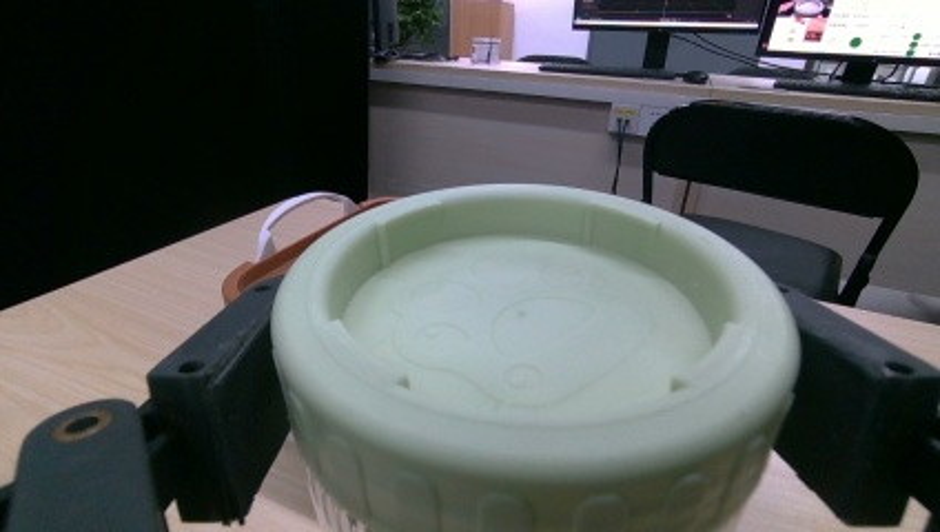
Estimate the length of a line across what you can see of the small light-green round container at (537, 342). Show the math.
Real size ~ 6.8 cm
Opposite edges: (276, 357), (797, 357)
Size in pixels = 797 - 276 = 521 px
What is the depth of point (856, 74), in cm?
143.6
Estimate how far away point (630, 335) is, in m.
0.081
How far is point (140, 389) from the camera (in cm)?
31.6
